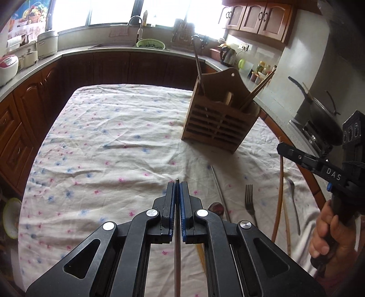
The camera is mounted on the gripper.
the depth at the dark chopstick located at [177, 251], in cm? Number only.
10.1

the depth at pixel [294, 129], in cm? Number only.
49.9

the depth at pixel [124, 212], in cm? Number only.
18.8

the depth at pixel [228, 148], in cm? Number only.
33.5

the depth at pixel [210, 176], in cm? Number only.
27.5

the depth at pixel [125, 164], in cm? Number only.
24.8

